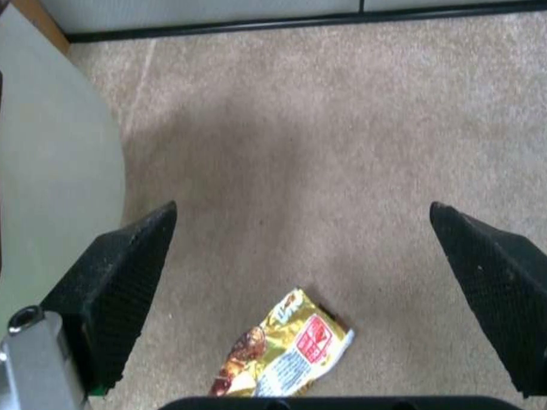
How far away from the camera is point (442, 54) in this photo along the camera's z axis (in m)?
0.447

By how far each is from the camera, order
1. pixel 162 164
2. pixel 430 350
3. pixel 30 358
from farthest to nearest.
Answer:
pixel 162 164 → pixel 430 350 → pixel 30 358

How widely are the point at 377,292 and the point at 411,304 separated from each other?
39mm

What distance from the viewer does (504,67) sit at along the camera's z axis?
1.395 ft

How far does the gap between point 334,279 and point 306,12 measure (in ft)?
1.130

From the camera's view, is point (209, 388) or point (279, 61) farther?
point (279, 61)

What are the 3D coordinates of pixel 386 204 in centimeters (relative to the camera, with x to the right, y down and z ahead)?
(15.0, -0.1, 38.1)

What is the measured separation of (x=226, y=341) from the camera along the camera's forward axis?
340 millimetres

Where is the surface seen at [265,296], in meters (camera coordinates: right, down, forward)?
(-0.010, 0.083, 0.353)

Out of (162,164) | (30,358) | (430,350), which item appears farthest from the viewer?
(162,164)

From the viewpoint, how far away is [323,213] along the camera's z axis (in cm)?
38.8

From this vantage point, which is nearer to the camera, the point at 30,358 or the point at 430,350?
the point at 30,358

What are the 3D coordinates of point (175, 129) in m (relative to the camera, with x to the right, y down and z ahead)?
(-0.154, -0.090, 0.460)

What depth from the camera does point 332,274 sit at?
0.358 meters

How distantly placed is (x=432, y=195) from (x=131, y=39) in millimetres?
556

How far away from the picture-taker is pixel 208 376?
1.086 feet

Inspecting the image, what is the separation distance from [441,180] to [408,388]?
20.4 cm

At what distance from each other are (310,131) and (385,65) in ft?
0.489

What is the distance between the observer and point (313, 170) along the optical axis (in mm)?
411

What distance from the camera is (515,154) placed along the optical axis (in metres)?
0.380

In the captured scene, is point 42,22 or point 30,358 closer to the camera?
point 30,358

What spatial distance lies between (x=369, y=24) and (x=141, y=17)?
0.404m

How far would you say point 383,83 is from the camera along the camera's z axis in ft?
1.458
